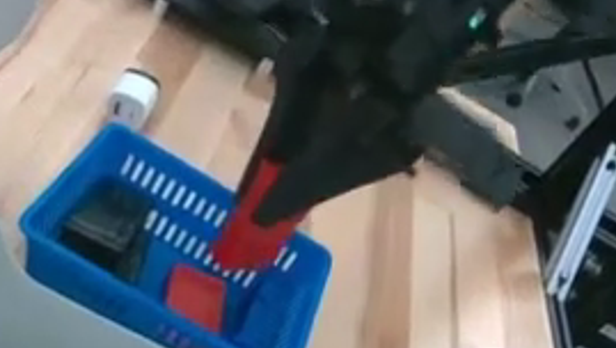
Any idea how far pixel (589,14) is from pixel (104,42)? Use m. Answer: about 0.421 m
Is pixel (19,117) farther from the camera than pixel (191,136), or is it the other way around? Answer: pixel (191,136)
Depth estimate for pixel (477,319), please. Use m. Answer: about 0.587 m
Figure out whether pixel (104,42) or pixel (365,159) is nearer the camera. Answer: pixel (365,159)
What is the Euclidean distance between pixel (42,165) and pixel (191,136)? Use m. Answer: about 0.133 m
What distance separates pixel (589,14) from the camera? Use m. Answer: about 0.293 m
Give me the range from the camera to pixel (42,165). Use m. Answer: about 0.471 m
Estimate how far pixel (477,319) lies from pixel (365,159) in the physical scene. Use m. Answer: about 0.278 m
